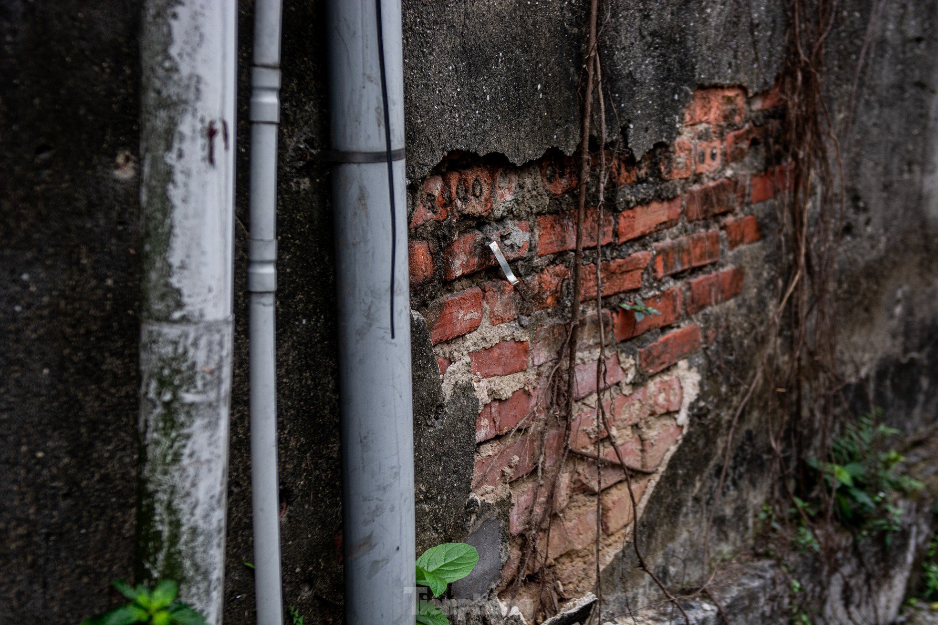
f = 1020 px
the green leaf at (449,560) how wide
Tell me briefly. Best guess: 6 centimeters.
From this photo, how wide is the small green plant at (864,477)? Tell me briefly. Best guess: 27 centimeters.
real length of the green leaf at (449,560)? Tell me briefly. My estimate is 9 centimeters.
